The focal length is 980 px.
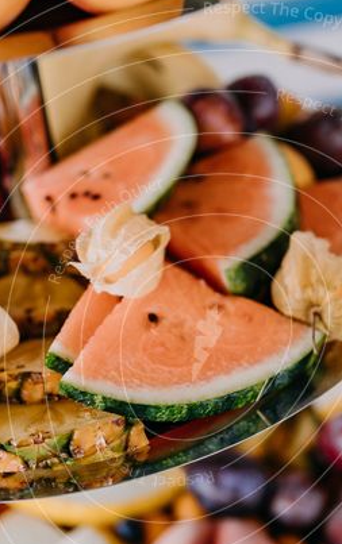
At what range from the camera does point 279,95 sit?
2.46 ft

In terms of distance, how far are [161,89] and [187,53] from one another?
71 mm

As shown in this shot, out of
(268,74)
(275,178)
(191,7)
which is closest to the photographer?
(191,7)

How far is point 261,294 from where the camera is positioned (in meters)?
0.47

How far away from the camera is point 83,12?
0.41m

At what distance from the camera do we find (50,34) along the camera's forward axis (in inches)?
15.4

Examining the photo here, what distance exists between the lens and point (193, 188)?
541 millimetres

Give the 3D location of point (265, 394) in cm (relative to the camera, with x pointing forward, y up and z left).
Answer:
(43, -5, -4)

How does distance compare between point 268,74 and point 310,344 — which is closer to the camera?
point 310,344

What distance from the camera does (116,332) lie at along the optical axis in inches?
17.0

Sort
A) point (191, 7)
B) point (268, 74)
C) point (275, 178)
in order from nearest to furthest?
point (191, 7) < point (275, 178) < point (268, 74)

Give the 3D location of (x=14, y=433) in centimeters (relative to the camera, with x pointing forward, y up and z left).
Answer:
(38, -6, 6)

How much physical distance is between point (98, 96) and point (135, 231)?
22cm

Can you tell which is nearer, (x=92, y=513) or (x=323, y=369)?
(x=323, y=369)

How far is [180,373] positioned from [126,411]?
0.04 meters

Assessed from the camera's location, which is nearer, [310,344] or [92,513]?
[310,344]

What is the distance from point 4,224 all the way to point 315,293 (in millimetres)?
163

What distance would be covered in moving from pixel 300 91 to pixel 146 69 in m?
0.20

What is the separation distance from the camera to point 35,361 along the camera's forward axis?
420 millimetres

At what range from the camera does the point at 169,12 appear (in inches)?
15.8

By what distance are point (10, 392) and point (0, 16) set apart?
0.48ft

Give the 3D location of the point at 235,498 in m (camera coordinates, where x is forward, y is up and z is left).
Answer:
(0.56, -0.13, -0.04)

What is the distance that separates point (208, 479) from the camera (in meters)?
0.56
